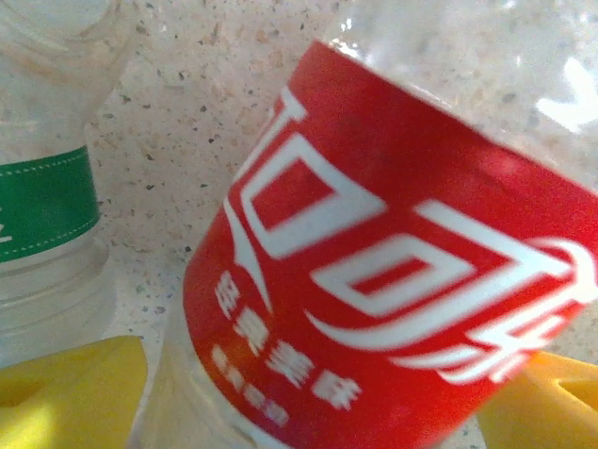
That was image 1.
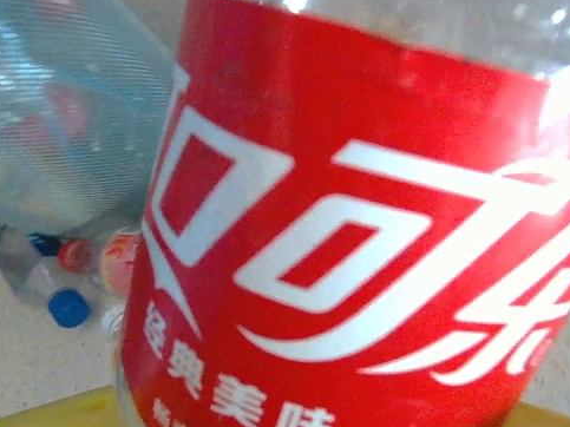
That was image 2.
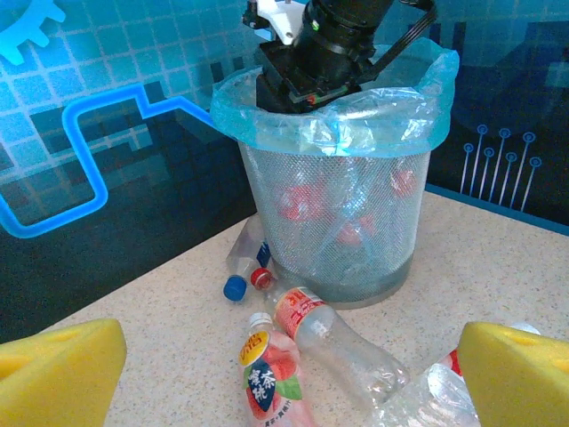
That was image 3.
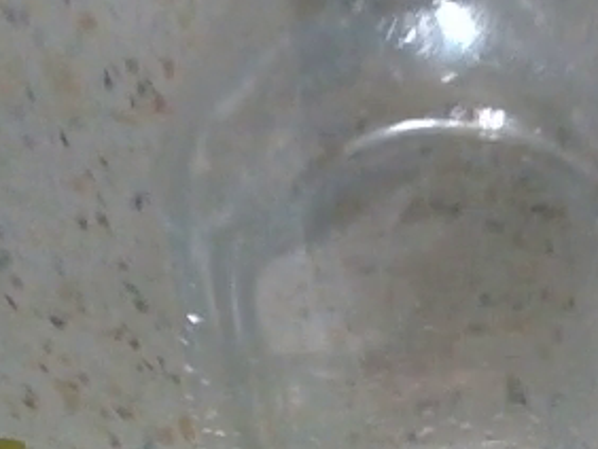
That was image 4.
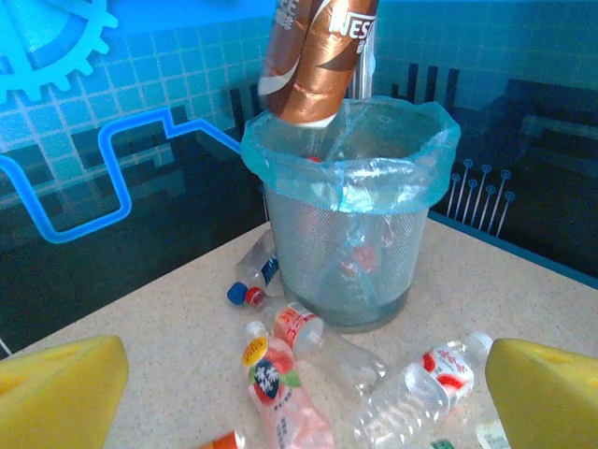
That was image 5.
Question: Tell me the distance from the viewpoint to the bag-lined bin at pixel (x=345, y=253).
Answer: 45.6 centimetres

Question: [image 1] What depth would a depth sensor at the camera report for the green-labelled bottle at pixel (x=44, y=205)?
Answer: 7.5 centimetres

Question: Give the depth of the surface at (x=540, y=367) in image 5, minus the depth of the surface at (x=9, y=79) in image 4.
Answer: -6.3 centimetres

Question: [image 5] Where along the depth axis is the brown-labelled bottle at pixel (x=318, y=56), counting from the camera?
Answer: 22.0 centimetres

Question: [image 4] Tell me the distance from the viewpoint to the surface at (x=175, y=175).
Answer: 13.7 centimetres

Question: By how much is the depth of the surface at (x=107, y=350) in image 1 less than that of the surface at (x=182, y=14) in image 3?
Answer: 41.9 centimetres

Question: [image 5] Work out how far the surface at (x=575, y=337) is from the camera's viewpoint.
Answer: 52.4 centimetres

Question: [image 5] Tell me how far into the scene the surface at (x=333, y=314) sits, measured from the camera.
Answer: 52.8 centimetres

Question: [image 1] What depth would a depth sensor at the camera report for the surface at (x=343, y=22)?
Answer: 8.6 centimetres

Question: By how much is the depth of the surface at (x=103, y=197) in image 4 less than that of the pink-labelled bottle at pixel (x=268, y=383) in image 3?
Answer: 19.1 centimetres

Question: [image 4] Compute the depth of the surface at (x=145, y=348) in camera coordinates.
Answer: 14.4 centimetres

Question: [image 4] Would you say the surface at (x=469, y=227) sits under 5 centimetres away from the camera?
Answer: no

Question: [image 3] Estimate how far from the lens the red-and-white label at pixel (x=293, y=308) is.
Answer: 41.5 centimetres

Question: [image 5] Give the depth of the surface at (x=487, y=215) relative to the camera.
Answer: 74.0 centimetres

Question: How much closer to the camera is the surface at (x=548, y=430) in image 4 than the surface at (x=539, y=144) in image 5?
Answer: 47.6 centimetres

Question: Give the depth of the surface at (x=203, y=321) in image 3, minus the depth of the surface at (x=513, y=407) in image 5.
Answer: 40.8 centimetres

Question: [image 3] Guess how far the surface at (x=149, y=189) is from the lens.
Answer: 55.5 centimetres

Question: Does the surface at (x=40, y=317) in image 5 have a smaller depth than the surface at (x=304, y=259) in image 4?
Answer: no

